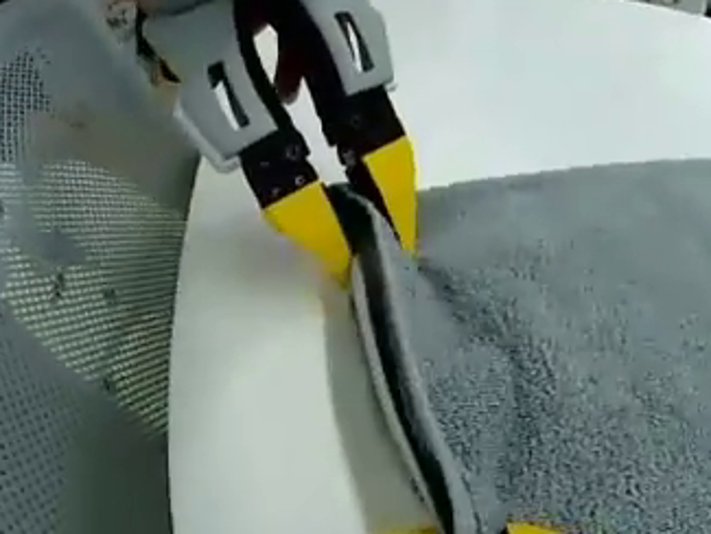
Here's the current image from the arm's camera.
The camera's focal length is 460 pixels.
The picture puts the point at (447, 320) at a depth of 16 centimeters.
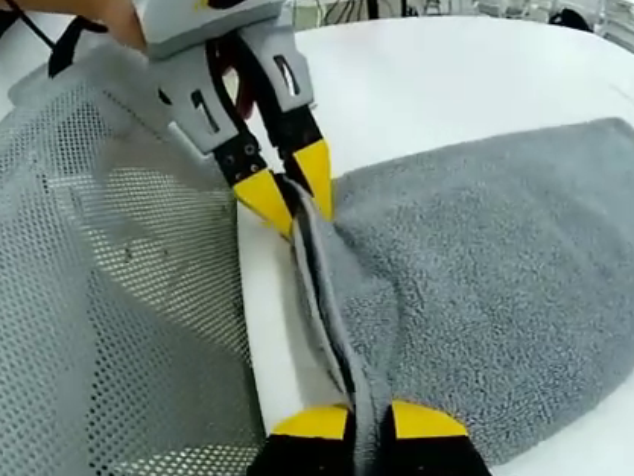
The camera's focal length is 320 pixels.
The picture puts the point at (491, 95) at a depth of 30 centimeters.
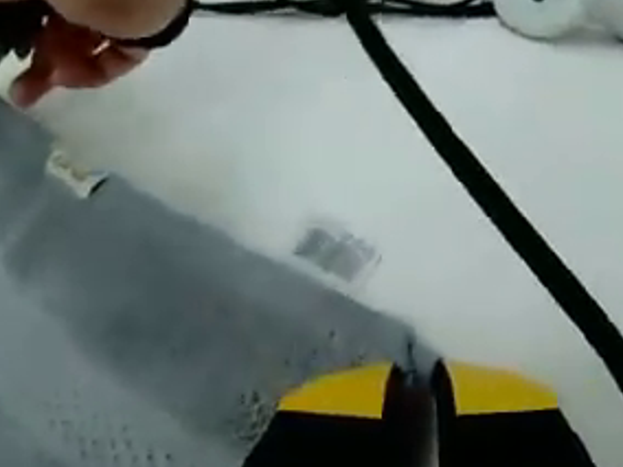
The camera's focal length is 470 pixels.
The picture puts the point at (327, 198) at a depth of 18 centimeters.
